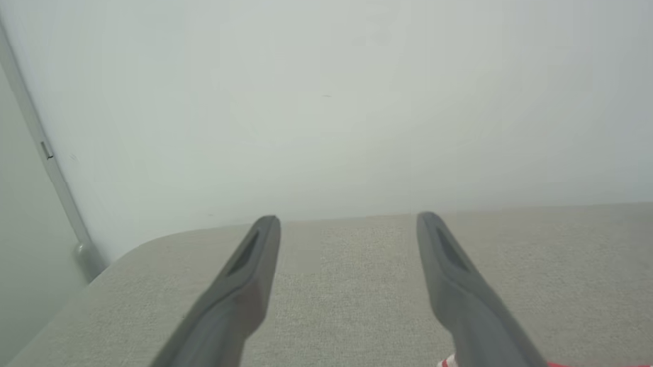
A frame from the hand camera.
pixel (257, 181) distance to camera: 29.0 inches.
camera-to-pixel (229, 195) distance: 29.8 inches.
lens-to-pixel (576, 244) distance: 15.0 inches.
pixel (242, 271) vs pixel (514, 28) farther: Pixel (514, 28).
